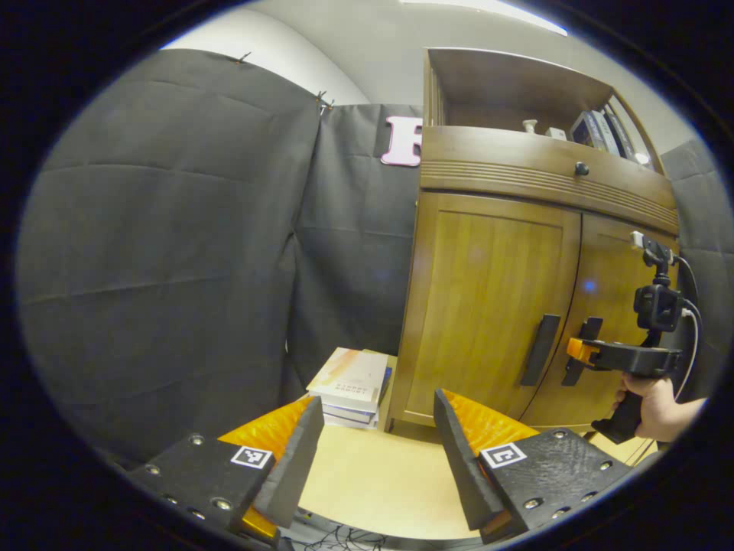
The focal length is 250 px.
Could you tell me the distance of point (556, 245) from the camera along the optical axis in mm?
321

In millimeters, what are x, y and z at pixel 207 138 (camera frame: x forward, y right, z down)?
(604, -582, -563)

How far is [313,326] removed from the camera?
1.04m

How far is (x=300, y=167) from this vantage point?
968 millimetres

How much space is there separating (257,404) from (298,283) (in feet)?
2.07

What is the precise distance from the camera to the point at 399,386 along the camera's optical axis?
0.47 metres

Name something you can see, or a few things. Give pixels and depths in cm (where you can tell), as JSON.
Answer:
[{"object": "wooden shoe cabinet", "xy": [492, 306], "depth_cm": 38.1}, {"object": "black vertical handle", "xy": [540, 349], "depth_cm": 32.0}, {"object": "light tabletop", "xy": [377, 482]}, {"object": "small knob", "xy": [581, 168]}]

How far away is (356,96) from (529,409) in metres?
2.63

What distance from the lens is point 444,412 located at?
0.12m

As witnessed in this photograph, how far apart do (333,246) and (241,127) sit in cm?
71.0

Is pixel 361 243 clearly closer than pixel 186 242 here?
No

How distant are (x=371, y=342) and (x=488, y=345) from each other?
708 mm

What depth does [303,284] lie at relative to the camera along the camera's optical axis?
102.6 cm

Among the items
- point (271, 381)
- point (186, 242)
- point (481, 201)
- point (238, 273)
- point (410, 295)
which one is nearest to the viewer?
point (481, 201)

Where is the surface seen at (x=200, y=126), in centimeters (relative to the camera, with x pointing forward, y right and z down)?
(56.3, -61.1, -61.4)

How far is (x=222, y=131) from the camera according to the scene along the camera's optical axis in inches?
25.36

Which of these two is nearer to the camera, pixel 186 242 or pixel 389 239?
pixel 186 242

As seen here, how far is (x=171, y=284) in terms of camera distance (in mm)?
588
